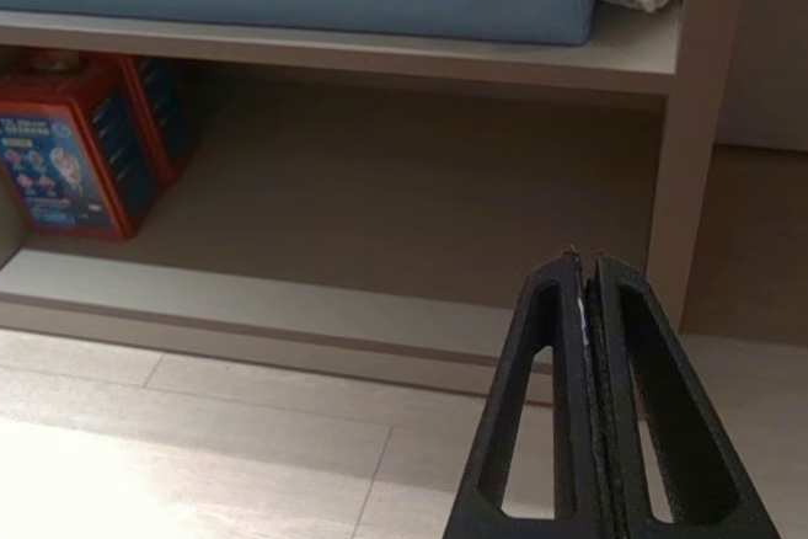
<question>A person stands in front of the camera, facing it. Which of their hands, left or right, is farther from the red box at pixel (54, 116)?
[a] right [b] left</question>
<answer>[b] left</answer>
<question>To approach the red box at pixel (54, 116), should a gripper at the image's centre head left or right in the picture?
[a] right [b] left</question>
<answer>[b] left</answer>
